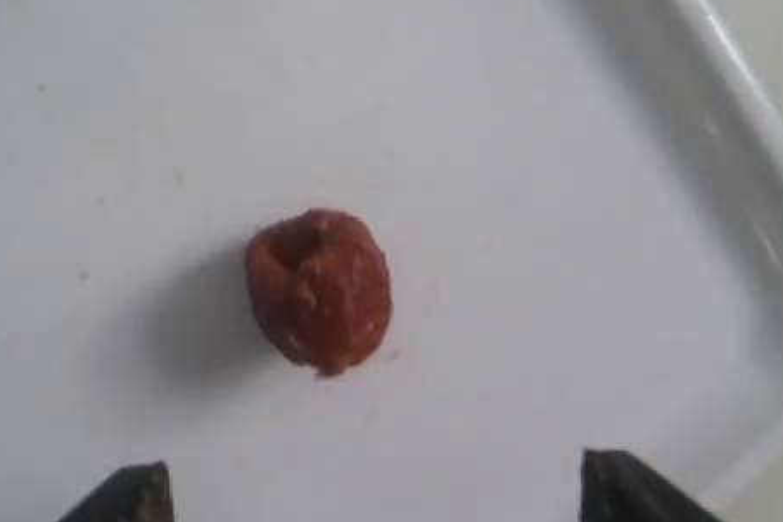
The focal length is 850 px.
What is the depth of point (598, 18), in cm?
16.8
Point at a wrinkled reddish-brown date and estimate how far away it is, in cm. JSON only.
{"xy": [318, 272], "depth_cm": 14.2}
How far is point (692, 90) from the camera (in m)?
0.17
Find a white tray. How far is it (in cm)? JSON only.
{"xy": [61, 120], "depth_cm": 15.1}
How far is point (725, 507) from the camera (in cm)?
19.5
